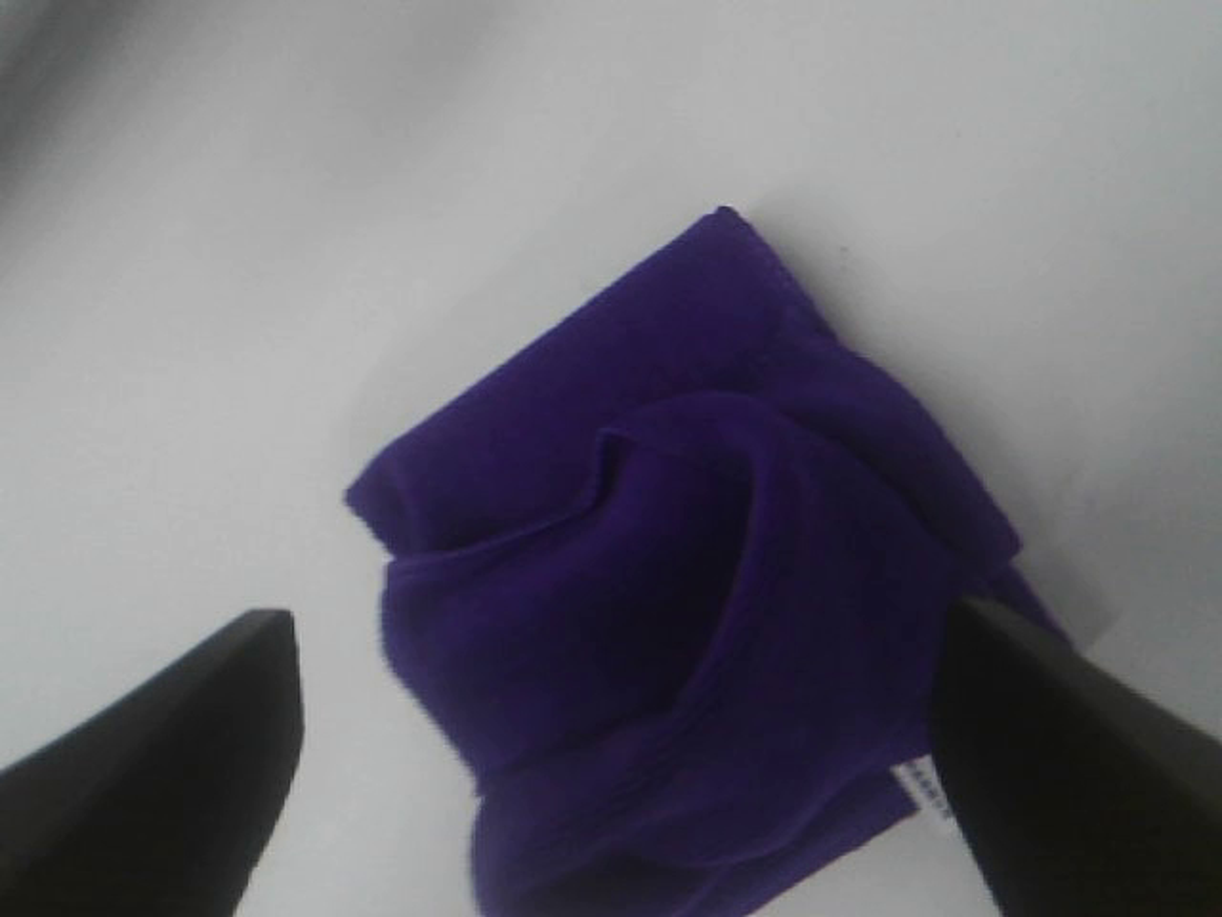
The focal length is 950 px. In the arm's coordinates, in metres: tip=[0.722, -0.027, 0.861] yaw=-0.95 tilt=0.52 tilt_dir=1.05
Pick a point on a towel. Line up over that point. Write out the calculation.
Towel: pixel (688, 633)
Going straight down, the gripper lands at: (692, 616)
Offset right in the picture ≈ 0.000 m
Offset up in the picture ≈ -0.004 m
Picture right, in the arm's axes = (cos(yaw), sin(yaw)) = (cos(-0.95), sin(-0.95)) = (0.582, -0.813)
Picture up, in the arm's axes = (-sin(yaw), cos(yaw)) = (0.813, 0.582)
Move = offset right * picture right + offset up * picture up = 0.000 * (0.582, -0.813) + (-0.004) * (0.813, 0.582) = (-0.003, -0.002) m
New position = tip + move = (0.722, -0.027) + (-0.003, -0.002) = (0.719, -0.029) m
Distance to move = sqrt((-0.003)^2 + (-0.002)^2) = 0.004 m
Lined up already (within 0.02 m)? 0.004 < 0.02, so yes
